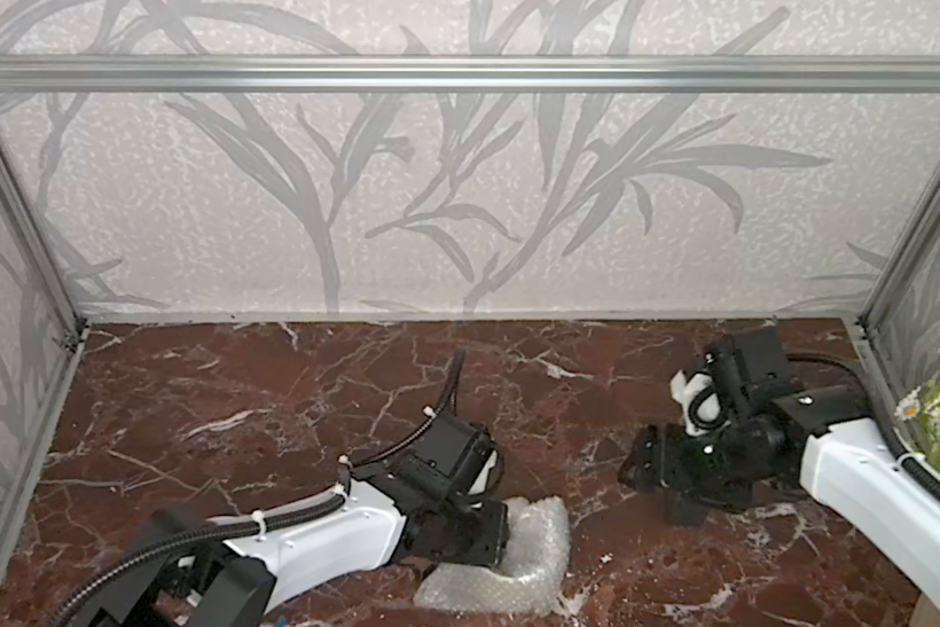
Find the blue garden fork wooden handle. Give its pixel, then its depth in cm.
(276, 625), 92.3 cm
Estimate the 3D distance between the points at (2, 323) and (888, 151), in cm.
116.3
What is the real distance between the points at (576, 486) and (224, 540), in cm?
60.1
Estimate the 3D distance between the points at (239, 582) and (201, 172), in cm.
72.9
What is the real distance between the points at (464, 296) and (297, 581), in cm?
73.4
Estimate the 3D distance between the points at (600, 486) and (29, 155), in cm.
82.5
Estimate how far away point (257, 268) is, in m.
1.21
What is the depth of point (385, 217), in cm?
114.0
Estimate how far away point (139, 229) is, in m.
1.15
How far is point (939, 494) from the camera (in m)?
0.55
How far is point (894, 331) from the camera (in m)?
1.24
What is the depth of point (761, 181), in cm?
110.6
